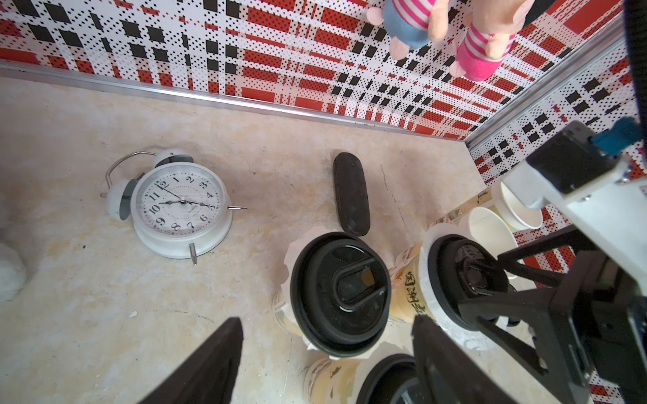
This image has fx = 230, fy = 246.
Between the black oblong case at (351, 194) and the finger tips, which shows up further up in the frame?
The black oblong case at (351, 194) is further up in the frame.
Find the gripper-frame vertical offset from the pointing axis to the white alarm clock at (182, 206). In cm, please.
Go 4.9 centimeters down.
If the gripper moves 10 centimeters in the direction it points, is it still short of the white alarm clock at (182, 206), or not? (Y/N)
Y
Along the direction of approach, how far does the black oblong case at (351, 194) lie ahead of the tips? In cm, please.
31.0 centimeters.
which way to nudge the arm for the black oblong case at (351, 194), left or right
Right, I think.
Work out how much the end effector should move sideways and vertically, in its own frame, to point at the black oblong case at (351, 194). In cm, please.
Move 4.5 centimeters right and 9.0 centimeters down.
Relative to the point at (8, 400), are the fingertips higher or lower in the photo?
The fingertips are higher in the photo.
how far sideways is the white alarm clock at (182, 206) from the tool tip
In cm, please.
18.2 centimeters left.
